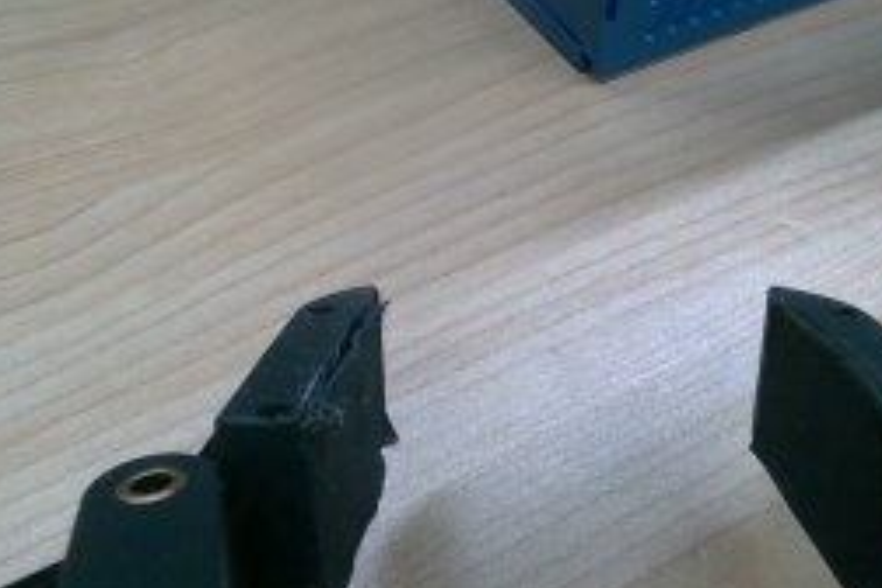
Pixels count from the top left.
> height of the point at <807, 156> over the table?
about 0.0 cm
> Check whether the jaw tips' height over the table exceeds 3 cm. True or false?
false
